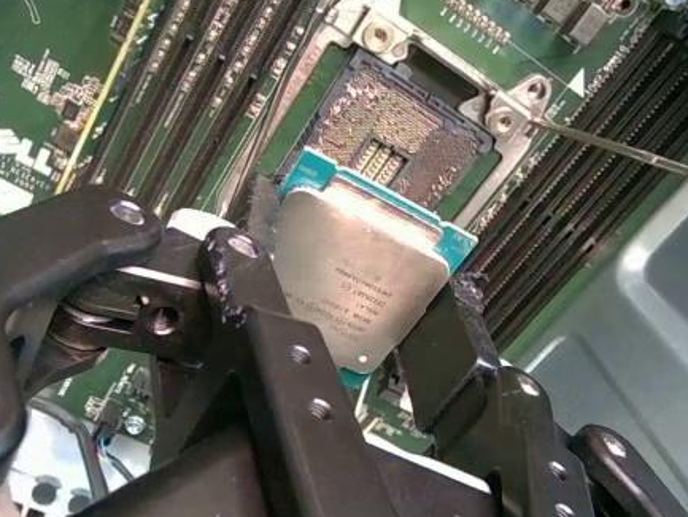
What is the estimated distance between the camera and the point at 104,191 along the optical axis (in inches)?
4.26

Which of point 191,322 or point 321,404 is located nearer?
point 321,404

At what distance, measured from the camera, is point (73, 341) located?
0.10m

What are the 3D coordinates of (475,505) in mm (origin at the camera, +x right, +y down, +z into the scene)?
(19, 35, 89)

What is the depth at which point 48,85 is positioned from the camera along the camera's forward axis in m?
0.18

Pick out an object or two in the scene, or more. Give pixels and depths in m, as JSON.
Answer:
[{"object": "cpu", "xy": [361, 266], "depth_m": 0.144}, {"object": "thin metal locking lever", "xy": [631, 153], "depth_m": 0.171}]

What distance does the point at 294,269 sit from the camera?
0.14 meters

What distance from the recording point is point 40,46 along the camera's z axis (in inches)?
6.93

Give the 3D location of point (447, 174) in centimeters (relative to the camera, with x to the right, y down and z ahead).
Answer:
(3.3, -2.7, 20.4)

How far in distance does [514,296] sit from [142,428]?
15.1 centimetres

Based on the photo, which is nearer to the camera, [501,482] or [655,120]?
[501,482]

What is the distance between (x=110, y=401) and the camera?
9.26 inches

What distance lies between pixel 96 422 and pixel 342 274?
14.6cm

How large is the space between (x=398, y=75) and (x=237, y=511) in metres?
0.15

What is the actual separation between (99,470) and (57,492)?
0.238 feet

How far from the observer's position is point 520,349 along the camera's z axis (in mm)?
238

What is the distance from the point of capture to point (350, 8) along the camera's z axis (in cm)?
17.8

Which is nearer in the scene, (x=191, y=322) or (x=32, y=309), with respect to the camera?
(x=32, y=309)
